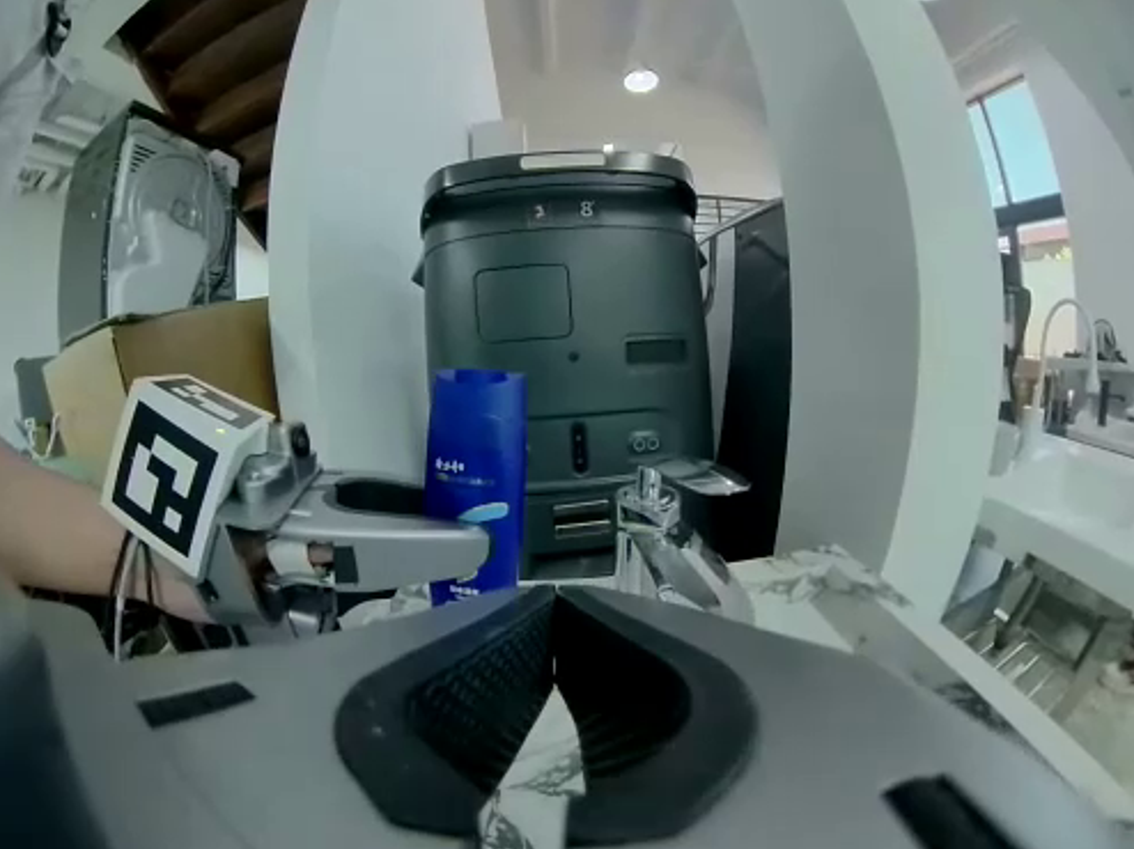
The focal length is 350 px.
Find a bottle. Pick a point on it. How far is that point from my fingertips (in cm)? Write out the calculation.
Where the fingertips would meet: pixel (535, 582), depth ≈ 10.7 cm
Bottle: pixel (474, 460), depth ≈ 16.8 cm
Forward = object depth − fingertip depth = 16.8 − 10.7 = 6.1 cm
Right of the fingertips ≈ -3.4 cm
Down from the fingertips ≈ -3.3 cm
Total distance = √(forward² + right² + down²) = √(6.1² + (-3.4)² + (-3.3)²) = 7.7 cm
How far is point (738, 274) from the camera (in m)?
0.772
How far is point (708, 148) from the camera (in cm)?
433.2
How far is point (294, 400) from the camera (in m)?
0.502
